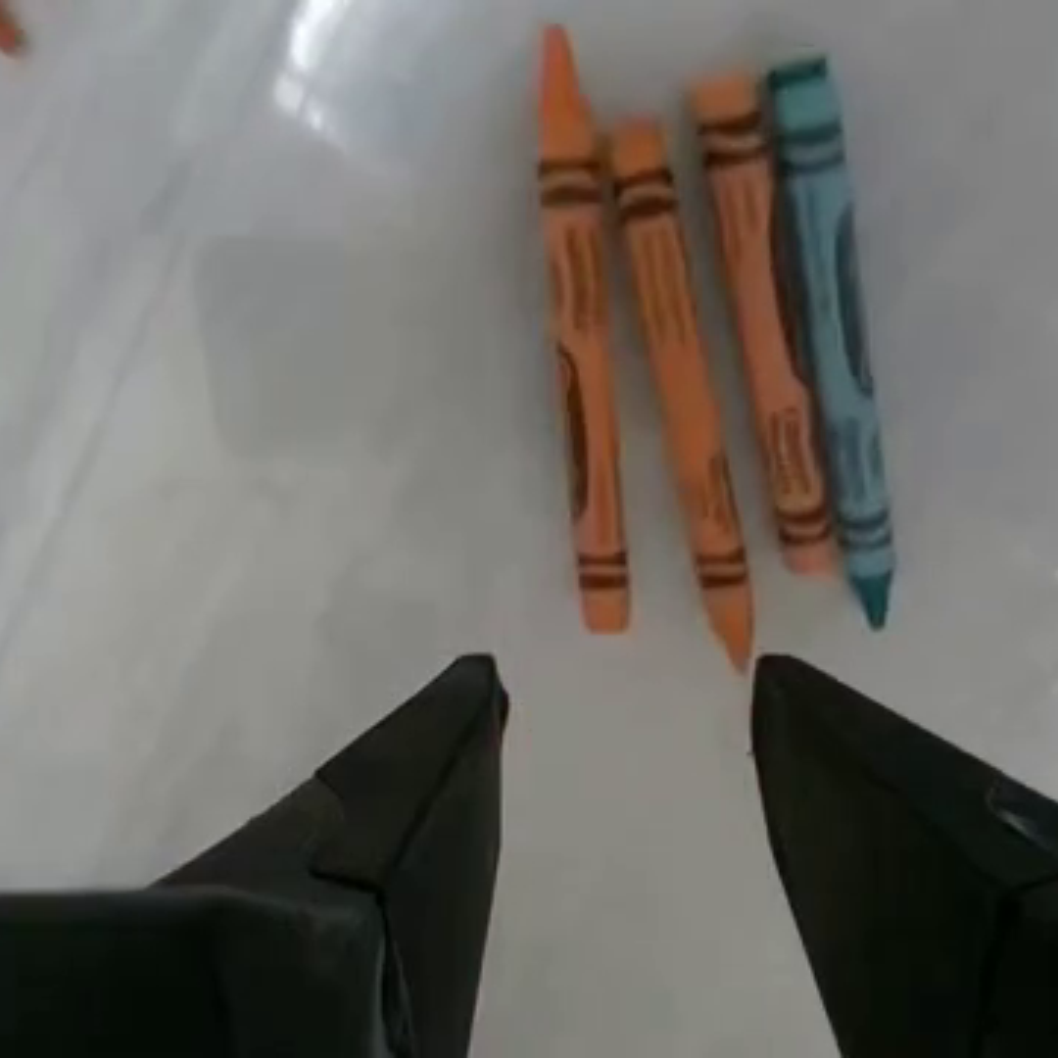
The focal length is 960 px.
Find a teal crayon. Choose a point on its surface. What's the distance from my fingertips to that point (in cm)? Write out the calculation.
Where the fingertips would meet: pixel (629, 700), depth ~ 11.0 cm
Teal crayon: pixel (809, 121), depth ~ 12.7 cm
Ahead = object depth - fingertip depth = 12.7 - 11.0 = 1.7 cm
Right of the fingertips ~ 2.6 cm
Down from the fingertips ~ -7.4 cm
Total distance = sqrt(ahead**2 + right**2 + down**2) = sqrt(1.7**2 + 2.6**2 + (-7.4)**2) = 8.0 cm
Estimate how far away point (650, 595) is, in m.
0.160
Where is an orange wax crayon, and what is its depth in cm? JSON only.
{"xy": [639, 157], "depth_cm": 12.8}
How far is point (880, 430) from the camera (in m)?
0.152
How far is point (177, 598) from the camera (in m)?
0.157
